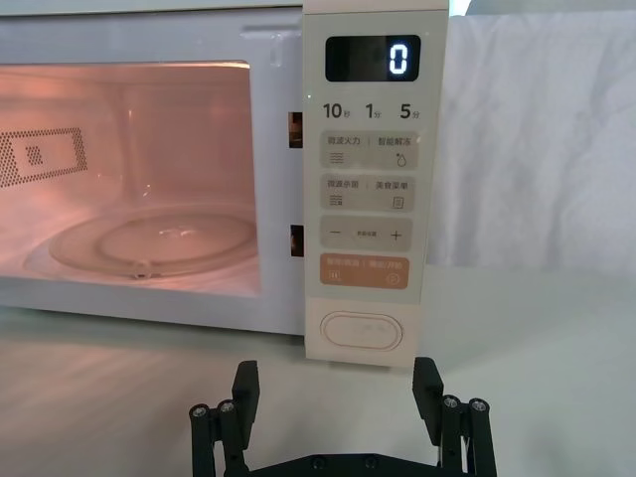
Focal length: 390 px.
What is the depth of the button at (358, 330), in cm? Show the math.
True size ≈ 5.7 cm
Opposite edges: (321, 327), (402, 334)
Size in the image = √((402 − 321)² + (334 − 327)²) = 81 px
Depth = focal length × true size / size in the image = 390 × 5.7 / 81 = 27.4 cm
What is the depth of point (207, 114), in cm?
54.5
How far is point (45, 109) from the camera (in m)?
0.450
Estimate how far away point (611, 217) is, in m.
0.516
